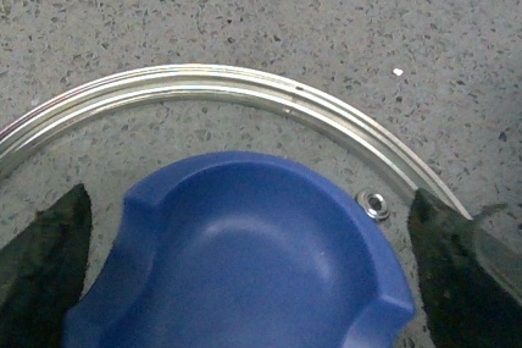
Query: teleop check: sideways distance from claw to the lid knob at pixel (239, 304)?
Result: Left 0.3 cm.
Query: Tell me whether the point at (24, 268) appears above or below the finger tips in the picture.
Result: Below.
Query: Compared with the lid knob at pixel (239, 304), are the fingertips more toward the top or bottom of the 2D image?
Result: Top.
